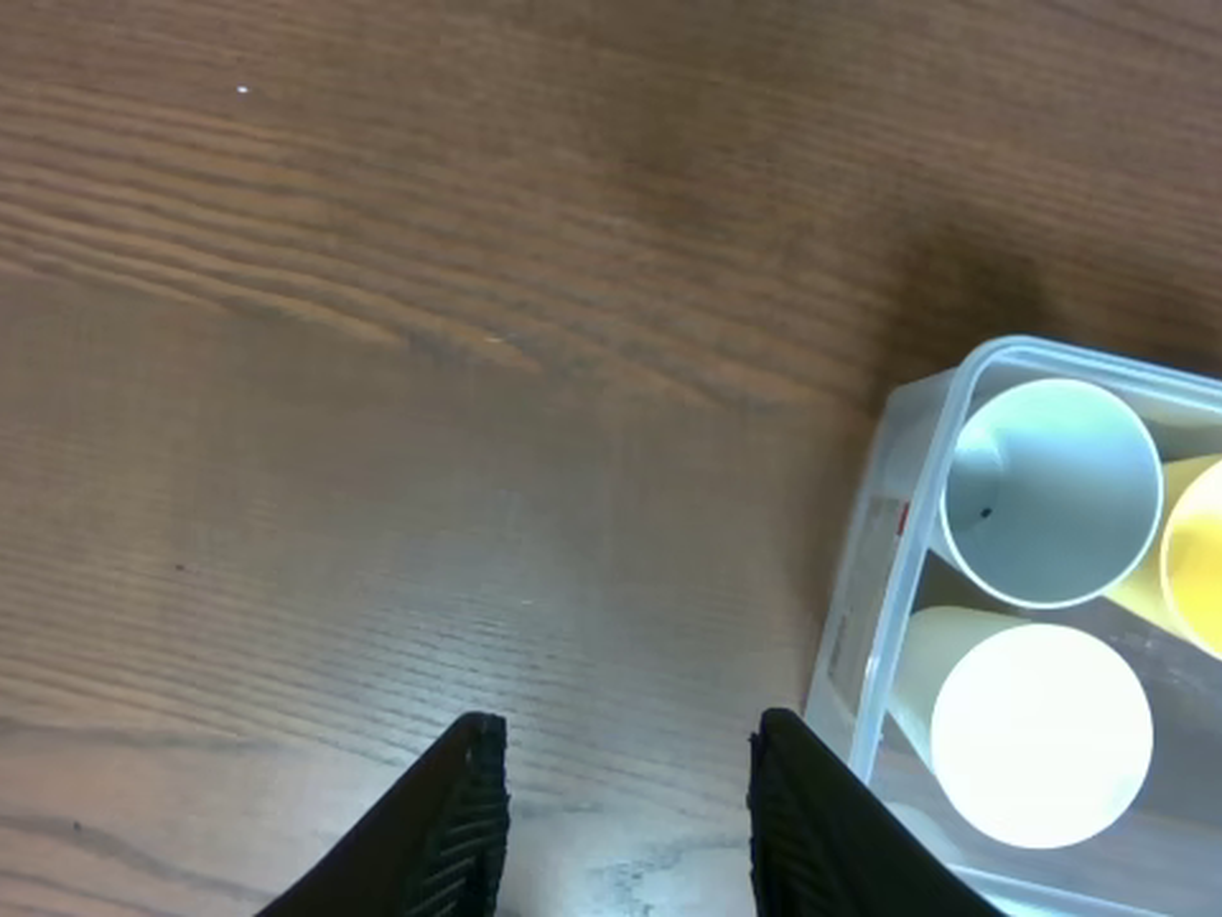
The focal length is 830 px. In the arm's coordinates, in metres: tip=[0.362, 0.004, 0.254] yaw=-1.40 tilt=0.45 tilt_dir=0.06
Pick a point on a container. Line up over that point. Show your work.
Container: pixel (1218, 849)
Spot straight below the gripper: (574, 530)
Offset right in the image ≈ 0.297 m
Offset up in the image ≈ -0.147 m
Image right, in the arm's axes = (cos(yaw), sin(yaw)) = (cos(-1.40), sin(-1.40)) = (0.170, -0.985)
Image up, in the arm's axes = (-sin(yaw), cos(yaw)) = (0.985, 0.170)
Move = offset right × image right + offset up × image up = 0.297 × (0.170, -0.985) + (-0.147) × (0.985, 0.170) = (-0.094, -0.318) m
Goal = tip + move = (0.362, 0.004) + (-0.094, -0.318) = (0.268, -0.314) m
Length of the move = √((-0.094)² + (-0.318)²) = 0.332 m
Already lined up (within 0.02 m)? 0.332 ≥ 0.02, so no
